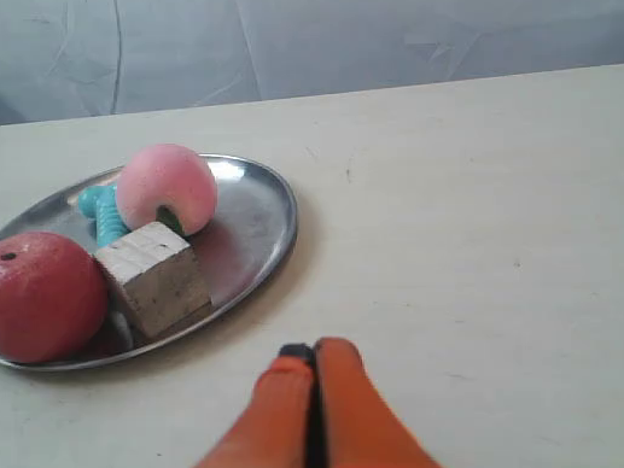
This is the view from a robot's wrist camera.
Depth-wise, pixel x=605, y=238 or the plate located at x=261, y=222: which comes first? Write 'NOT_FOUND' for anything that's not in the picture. Pixel x=605, y=238
